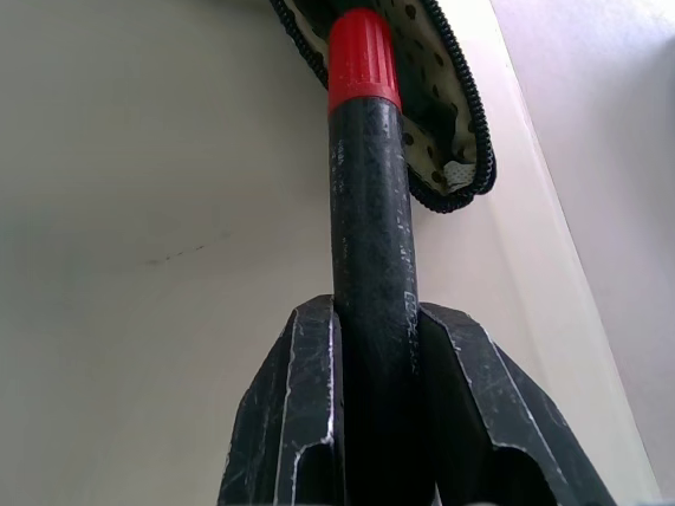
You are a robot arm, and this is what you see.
- The red marker @ (369,239) — depth, in inches? Format: JSON
- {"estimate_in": 3.5}
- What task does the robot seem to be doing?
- Moving a marker to or from a pouch
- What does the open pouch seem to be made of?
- It seems to be made of fabric.
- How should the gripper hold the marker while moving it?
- Firmly by the barrel, without squeezing too hard
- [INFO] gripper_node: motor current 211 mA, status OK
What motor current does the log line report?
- 211 mA
